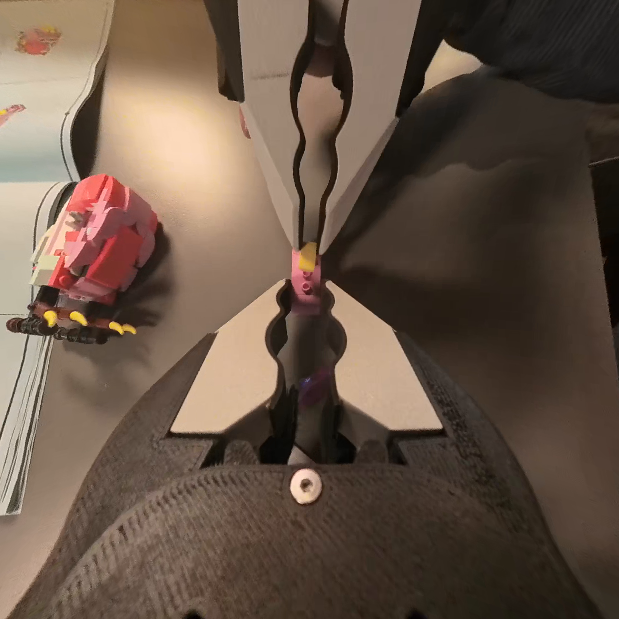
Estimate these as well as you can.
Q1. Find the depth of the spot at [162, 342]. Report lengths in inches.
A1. 6.0

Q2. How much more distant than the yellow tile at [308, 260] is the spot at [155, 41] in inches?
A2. 2.9

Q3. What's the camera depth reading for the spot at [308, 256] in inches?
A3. 5.5

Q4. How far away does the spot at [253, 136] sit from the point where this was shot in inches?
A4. 4.3

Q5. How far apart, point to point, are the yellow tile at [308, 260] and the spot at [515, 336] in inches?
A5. 5.1

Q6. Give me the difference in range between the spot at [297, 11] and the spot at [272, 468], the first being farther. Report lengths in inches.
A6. 1.4

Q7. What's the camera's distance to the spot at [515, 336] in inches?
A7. 6.1

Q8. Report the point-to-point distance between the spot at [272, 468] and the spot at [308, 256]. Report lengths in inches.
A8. 4.2

